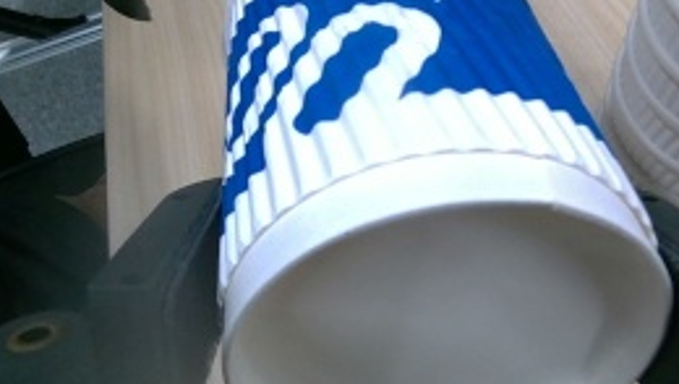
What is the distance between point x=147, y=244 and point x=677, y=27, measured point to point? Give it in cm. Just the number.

13.0

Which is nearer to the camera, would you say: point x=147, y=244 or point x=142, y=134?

point x=147, y=244

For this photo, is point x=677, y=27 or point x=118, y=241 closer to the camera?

point x=677, y=27

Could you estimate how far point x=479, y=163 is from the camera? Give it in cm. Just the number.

5.4

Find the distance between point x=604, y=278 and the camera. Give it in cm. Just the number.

6.4

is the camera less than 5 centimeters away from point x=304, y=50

No

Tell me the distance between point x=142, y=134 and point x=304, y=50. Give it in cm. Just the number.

19.1

